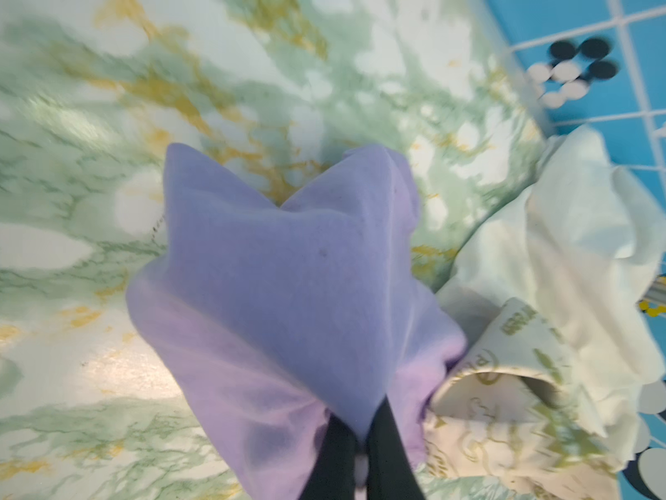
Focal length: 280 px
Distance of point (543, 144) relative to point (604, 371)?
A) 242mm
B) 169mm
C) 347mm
A) 242mm
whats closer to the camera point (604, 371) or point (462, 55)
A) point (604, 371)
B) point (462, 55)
B) point (462, 55)
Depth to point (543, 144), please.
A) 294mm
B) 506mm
A) 294mm
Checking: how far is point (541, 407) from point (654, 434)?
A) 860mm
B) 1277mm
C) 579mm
C) 579mm
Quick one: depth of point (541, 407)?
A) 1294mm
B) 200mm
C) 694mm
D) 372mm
B) 200mm
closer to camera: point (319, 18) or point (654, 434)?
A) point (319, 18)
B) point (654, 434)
A) point (319, 18)
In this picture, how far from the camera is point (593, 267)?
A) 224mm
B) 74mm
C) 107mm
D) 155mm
A) 224mm
